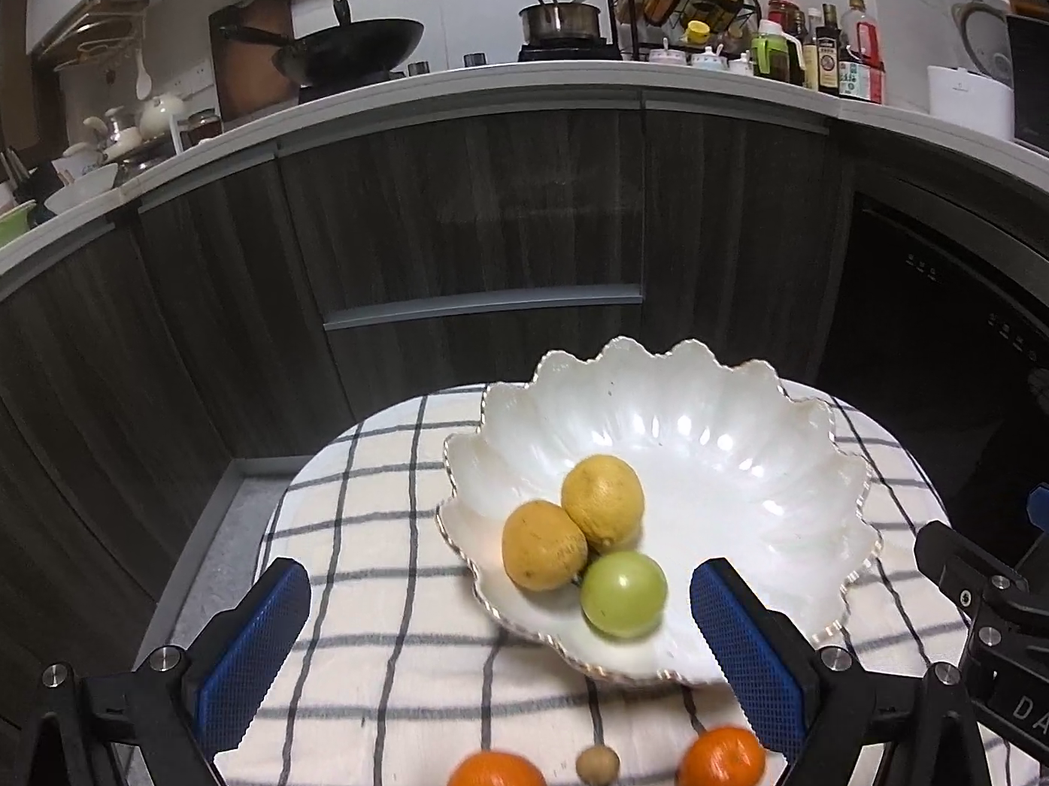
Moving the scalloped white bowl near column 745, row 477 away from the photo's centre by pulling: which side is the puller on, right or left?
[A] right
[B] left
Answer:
[A] right
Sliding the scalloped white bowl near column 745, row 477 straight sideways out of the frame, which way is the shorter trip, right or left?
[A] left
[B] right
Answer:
[B] right
